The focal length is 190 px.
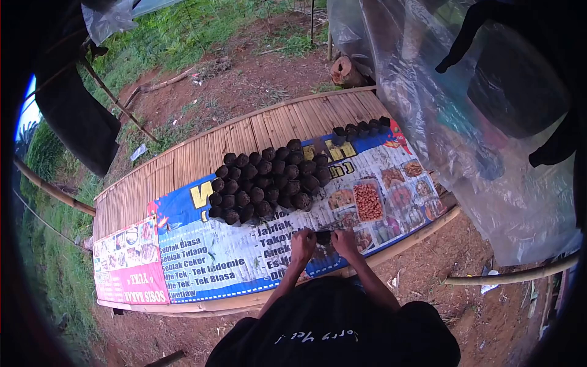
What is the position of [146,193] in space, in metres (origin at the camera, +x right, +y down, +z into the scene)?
(-0.914, 0.053, 0.835)

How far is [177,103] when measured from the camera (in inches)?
108.68

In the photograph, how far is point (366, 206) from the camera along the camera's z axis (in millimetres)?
696

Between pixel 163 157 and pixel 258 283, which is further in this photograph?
pixel 163 157

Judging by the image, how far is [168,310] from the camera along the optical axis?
57.8 cm

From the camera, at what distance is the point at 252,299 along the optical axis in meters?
0.620

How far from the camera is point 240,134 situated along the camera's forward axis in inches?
35.58

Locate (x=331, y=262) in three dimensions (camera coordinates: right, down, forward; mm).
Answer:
(114, 292, 662)

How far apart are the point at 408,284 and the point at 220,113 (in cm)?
293.6

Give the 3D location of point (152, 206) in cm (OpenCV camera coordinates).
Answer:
(-82.8, 11.9, 79.7)

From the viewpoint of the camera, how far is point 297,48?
2997mm

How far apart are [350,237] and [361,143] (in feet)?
1.503

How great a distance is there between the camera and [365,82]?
1140 millimetres

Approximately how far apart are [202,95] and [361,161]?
3044 mm

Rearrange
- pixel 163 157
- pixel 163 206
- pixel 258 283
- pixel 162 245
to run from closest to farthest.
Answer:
pixel 258 283 → pixel 162 245 → pixel 163 206 → pixel 163 157

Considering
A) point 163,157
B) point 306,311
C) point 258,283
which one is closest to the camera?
point 306,311

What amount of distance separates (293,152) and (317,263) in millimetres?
451

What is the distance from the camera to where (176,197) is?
794mm

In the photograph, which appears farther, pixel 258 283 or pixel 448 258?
pixel 448 258

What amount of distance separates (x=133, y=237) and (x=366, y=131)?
1.392 metres

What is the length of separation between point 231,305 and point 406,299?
140.1cm

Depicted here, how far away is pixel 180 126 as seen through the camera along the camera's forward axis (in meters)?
2.404

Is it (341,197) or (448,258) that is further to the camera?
(448,258)
